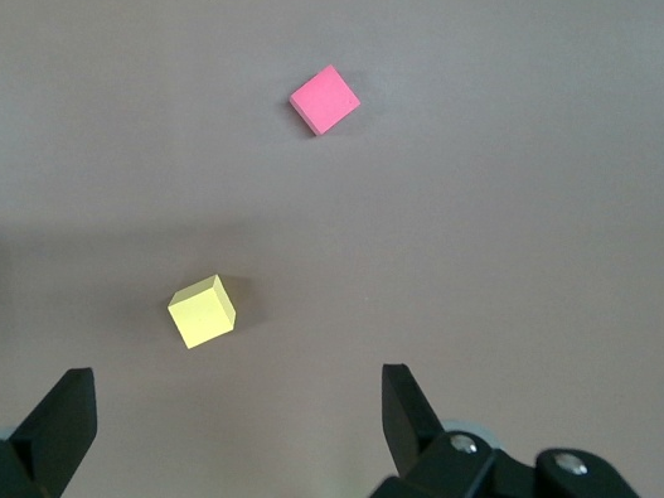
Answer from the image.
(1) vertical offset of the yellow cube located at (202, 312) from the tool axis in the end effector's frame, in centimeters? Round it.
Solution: 13 cm down.
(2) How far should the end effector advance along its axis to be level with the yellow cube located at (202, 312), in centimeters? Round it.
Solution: Approx. 42 cm.
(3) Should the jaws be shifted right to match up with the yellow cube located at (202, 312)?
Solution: No.
